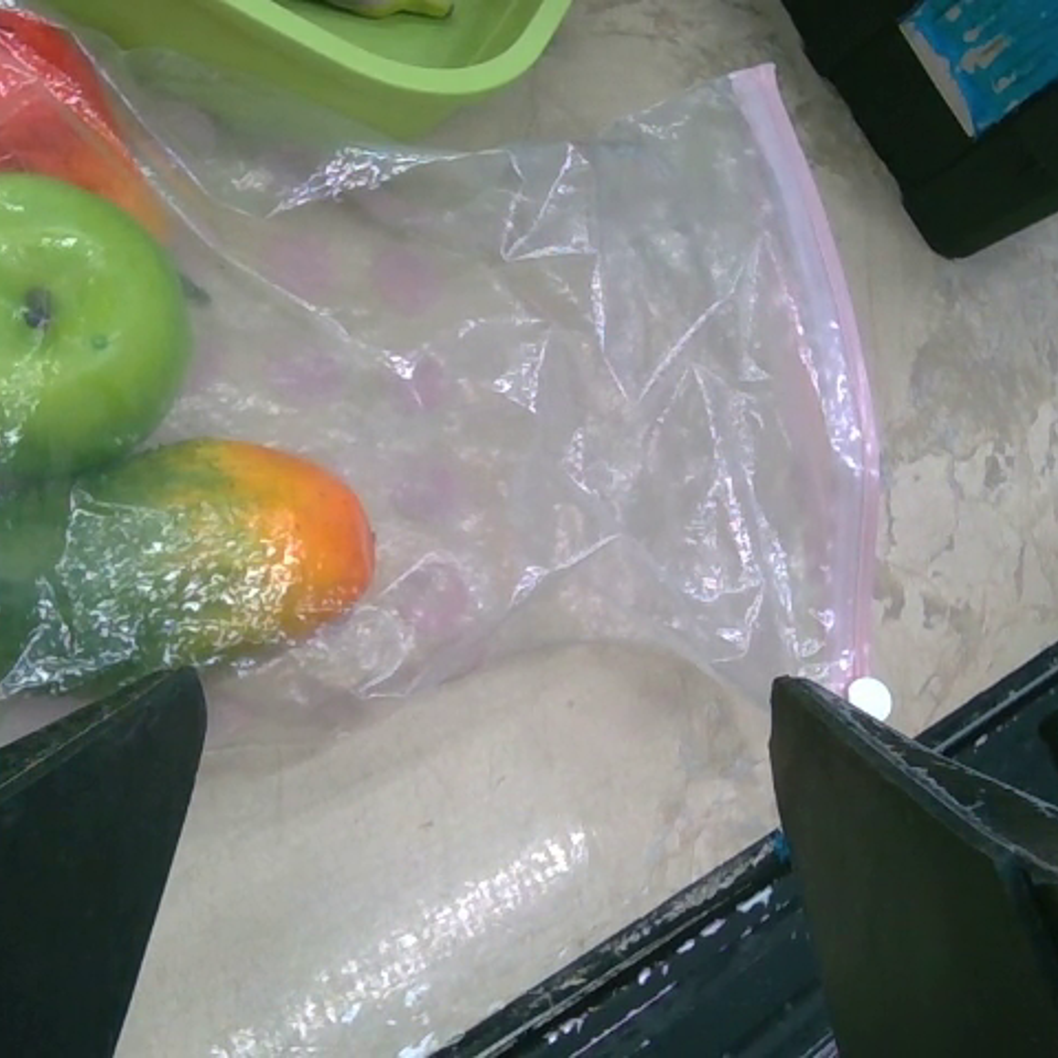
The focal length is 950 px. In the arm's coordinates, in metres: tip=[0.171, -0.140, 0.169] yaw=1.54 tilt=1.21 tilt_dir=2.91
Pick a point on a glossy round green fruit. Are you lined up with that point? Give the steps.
Glossy round green fruit: at (20, 303)
Spot straight below the gripper: (246, 764)
Offset right in the image ~ -0.078 m
Offset up in the image ~ 0.096 m
Image right, in the arm's axes = (cos(yaw), sin(yaw)) = (cos(1.54), sin(1.54)) = (0.031, 1.000)
Image up, in the arm's axes = (-sin(yaw), cos(yaw)) = (-1.000, 0.031)
Move = offset right * image right + offset up * image up = -0.078 * (0.031, 1.000) + 0.096 * (-1.000, 0.031) = (-0.098, -0.075) m
Goal = tip + move = (0.171, -0.140) + (-0.098, -0.075) = (0.073, -0.215) m
Distance to move = sqrt((-0.098)**2 + (-0.075)**2) = 0.123 m
Lined up (within 0.02 m)? 0.123 >= 0.02, so no
